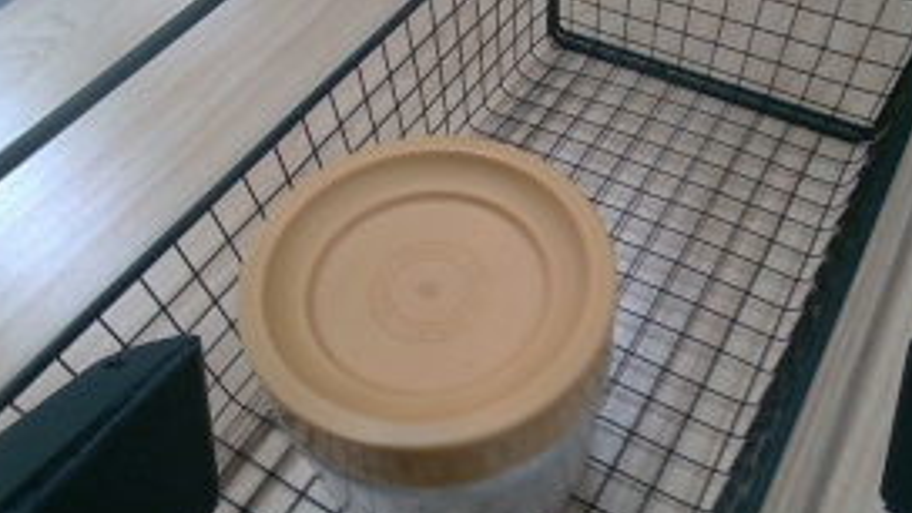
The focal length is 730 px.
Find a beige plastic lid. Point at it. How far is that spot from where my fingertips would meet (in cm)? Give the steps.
Where the fingertips would meet: pixel (548, 367), depth ~ 11.4 cm
Beige plastic lid: pixel (430, 283), depth ~ 15.7 cm
Forward = object depth - fingertip depth = 15.7 - 11.4 = 4.3 cm
Right of the fingertips ~ -2.2 cm
Down from the fingertips ~ -1.5 cm
Distance = sqrt(forward**2 + right**2 + down**2) = sqrt(4.3**2 + (-2.2)**2 + (-1.5)**2) = 5.1 cm
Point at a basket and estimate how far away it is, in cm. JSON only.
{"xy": [702, 58], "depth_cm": 31.8}
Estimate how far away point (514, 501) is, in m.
0.155
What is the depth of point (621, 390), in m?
0.232
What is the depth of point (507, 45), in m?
0.330
